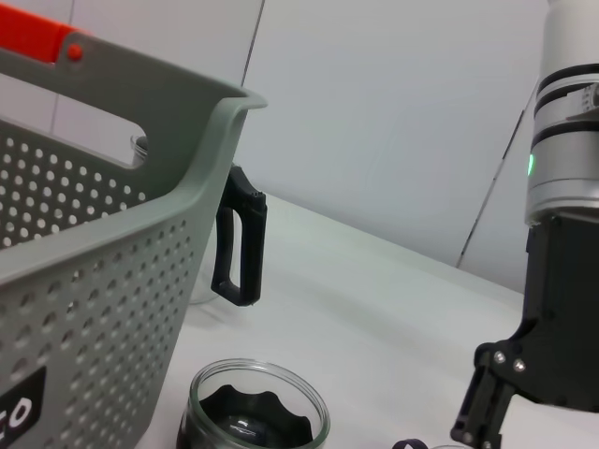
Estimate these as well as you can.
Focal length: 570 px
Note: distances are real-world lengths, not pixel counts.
The distance from the spot at pixel [242, 431] to the spot at pixel [421, 93] is 23.7 inches.
The distance from the spot at pixel [390, 50] to the spot at pixel [411, 261] is 11.7 inches.
The distance from the spot at pixel [320, 300] to the spot at pixel [115, 265] is 15.5 inches.
For the spot at pixel [411, 261] versus the spot at pixel [242, 431], the deeper object is the spot at pixel [411, 261].
The distance from the camera to the spot at pixel [320, 300] is 22.3 inches.
In camera coordinates, the spot at pixel [81, 332] has a depth of 7.2 inches.
